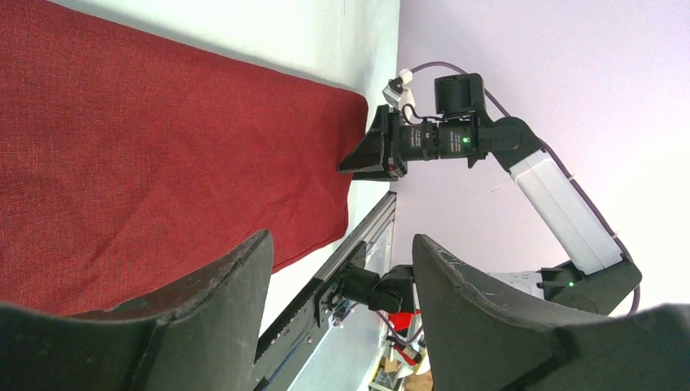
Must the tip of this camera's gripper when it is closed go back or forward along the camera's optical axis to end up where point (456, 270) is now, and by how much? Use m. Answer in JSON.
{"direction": "back", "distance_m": 0.051}

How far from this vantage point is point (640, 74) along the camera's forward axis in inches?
23.77

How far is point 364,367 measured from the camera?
0.99 m

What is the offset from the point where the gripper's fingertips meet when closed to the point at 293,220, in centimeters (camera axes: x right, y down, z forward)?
(-7.0, 1.3, 31.9)

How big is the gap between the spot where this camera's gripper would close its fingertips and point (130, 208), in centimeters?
18.8

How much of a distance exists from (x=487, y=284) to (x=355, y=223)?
1.988 feet

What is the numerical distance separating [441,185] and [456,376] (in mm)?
790

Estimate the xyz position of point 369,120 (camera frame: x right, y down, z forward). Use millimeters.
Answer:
(41, -141, 647)

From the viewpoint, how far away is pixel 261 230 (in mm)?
142

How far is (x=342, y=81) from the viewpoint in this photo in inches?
20.53

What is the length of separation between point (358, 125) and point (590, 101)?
1.458 ft

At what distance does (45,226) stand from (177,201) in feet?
0.30

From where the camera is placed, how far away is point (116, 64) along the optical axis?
22.3cm

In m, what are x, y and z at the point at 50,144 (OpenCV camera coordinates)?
(-0.172, -0.031, 0.201)

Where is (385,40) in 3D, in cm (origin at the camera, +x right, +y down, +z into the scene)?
(7.1, -28.9, 64.3)

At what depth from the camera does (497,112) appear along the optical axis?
0.72 m

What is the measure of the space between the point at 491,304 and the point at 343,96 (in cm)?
48.0

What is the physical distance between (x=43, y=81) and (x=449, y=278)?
0.770ft

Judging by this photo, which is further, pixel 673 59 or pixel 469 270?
pixel 673 59

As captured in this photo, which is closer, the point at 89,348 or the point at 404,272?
the point at 89,348

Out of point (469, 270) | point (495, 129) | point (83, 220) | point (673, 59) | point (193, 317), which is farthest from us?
point (673, 59)

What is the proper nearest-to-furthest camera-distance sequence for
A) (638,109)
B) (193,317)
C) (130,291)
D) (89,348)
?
(89,348), (193,317), (130,291), (638,109)

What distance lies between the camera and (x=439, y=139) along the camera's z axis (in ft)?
1.67

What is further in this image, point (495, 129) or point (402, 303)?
point (402, 303)

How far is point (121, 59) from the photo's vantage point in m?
0.23

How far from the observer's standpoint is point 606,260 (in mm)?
456

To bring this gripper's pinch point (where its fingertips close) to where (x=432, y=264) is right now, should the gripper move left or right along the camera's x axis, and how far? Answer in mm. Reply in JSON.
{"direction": "right", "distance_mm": 29}
